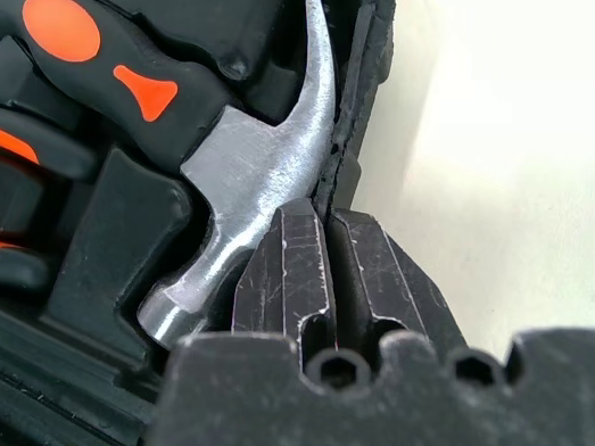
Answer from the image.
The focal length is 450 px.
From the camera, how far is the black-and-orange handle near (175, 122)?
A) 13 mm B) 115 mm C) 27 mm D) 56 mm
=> B) 115 mm
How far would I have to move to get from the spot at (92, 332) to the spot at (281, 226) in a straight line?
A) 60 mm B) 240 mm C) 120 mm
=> A) 60 mm
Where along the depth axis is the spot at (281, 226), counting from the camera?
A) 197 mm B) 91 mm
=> B) 91 mm
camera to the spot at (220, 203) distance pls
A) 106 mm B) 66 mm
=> A) 106 mm
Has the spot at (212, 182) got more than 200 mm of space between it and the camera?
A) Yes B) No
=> B) No
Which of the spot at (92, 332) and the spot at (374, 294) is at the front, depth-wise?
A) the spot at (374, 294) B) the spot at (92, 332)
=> A) the spot at (374, 294)
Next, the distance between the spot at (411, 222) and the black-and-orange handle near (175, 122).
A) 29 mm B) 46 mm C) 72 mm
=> C) 72 mm
